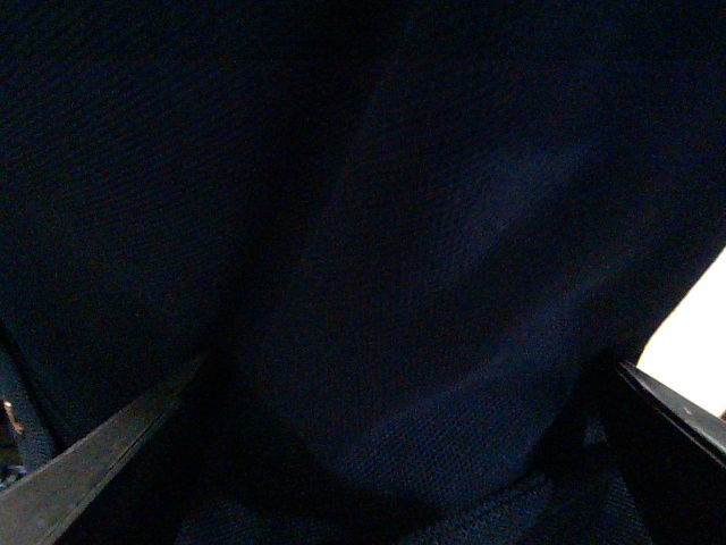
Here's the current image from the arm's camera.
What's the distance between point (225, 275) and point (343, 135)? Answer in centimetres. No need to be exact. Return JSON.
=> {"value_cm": 4}
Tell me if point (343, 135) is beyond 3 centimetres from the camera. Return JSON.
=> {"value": true}
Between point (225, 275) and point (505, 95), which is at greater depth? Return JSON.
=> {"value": "point (225, 275)"}
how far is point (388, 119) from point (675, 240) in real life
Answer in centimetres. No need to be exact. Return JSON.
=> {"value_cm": 6}
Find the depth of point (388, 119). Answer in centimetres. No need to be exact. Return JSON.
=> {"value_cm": 6}
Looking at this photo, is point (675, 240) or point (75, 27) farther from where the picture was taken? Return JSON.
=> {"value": "point (675, 240)"}
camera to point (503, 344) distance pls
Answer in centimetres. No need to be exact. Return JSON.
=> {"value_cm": 8}
